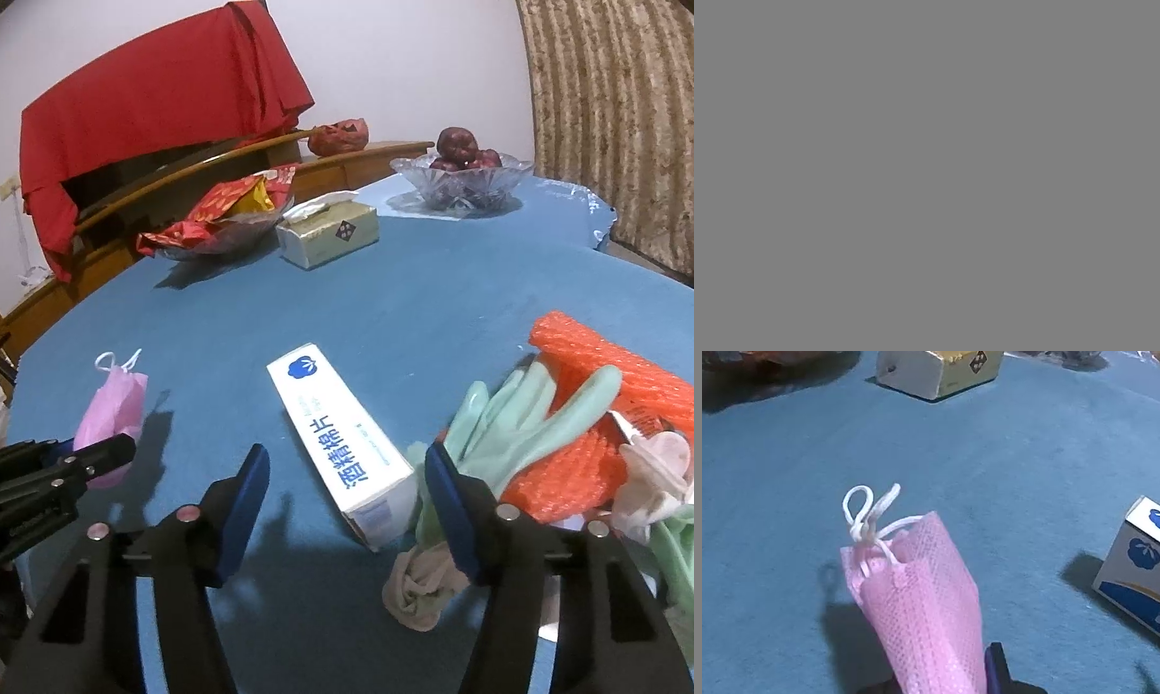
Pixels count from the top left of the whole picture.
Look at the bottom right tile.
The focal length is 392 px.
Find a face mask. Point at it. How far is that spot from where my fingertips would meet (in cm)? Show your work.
Where the fingertips would meet: at (949, 663), depth ~ 13.1 cm
Face mask: at (923, 629), depth ~ 10.4 cm
Ahead = object depth - fingertip depth = 10.4 - 13.1 = -2.7 cm
Right of the fingertips ~ -0.7 cm
Down from the fingertips ~ -1.7 cm
Straight-line distance = sqrt(ahead**2 + right**2 + down**2) = sqrt((-2.7)**2 + (-0.7)**2 + (-1.7)**2) = 3.3 cm
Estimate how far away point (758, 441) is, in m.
0.29
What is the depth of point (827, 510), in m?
0.24
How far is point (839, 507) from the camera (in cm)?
24.3
